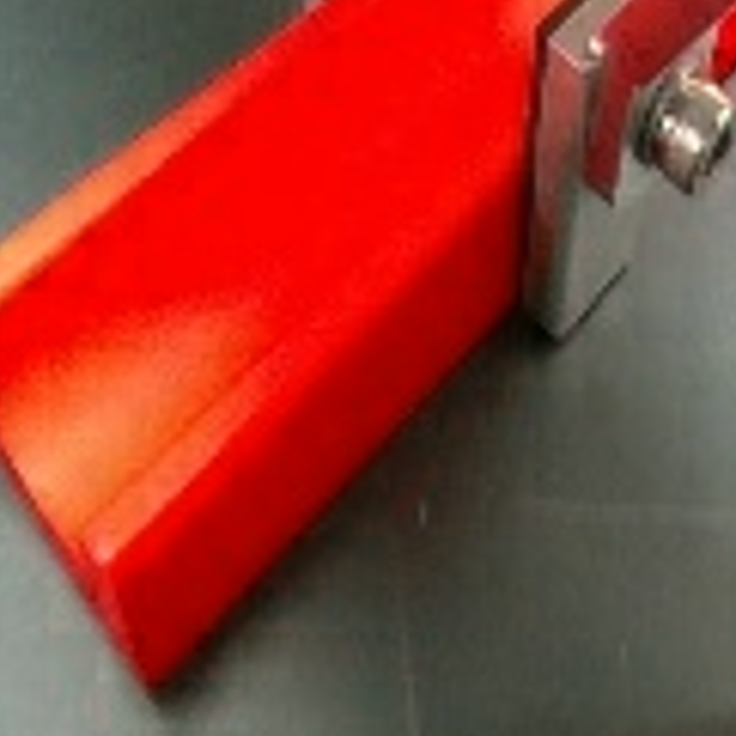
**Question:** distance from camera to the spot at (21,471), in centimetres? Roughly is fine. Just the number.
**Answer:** 11

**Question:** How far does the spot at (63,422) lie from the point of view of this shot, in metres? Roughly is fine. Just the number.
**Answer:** 0.11

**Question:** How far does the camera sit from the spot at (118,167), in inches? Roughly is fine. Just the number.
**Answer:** 5

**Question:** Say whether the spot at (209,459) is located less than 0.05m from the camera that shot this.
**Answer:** No

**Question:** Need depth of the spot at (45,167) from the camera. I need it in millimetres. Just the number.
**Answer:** 152

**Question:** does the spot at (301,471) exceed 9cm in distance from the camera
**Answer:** Yes

